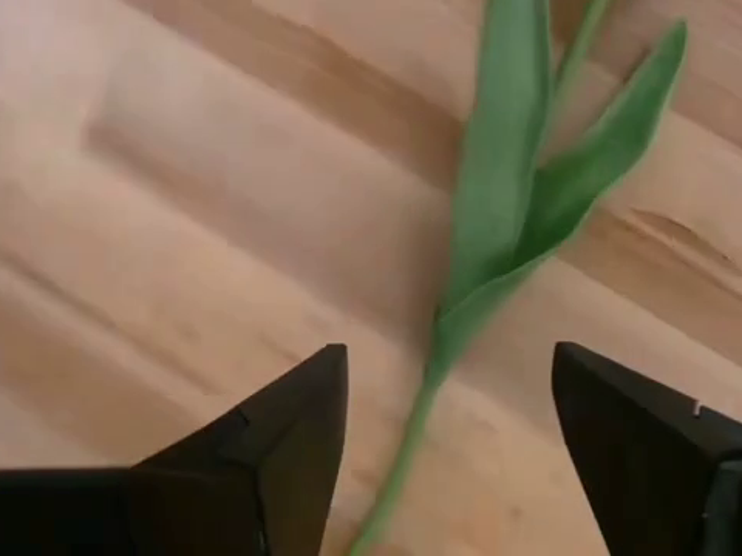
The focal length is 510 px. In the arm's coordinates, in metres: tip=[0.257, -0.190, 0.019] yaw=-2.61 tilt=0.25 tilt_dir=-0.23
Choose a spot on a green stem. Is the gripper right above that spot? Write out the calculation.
Green stem: pixel (407, 448)
Spot straight below the gripper: (468, 325)
Offset right in the image ≈ -0.017 m
Offset up in the image ≈ -0.040 m
Image right, in the arm's axes = (cos(yaw), sin(yaw)) = (cos(-2.61), sin(-2.61)) = (-0.862, -0.507)
Image up, in the arm's axes = (-sin(yaw), cos(yaw)) = (0.507, -0.862)
Move = offset right × image right + offset up × image up = -0.017 × (-0.862, -0.507) + (-0.040) × (0.507, -0.862) = (-0.006, 0.043) m
New position = tip + move = (0.257, -0.190) + (-0.006, 0.043) = (0.251, -0.147) m
Distance to move = √((-0.006)² + 0.043²) = 0.043 m
Lined up (within 0.02 m)? 0.043 ≥ 0.02, so no
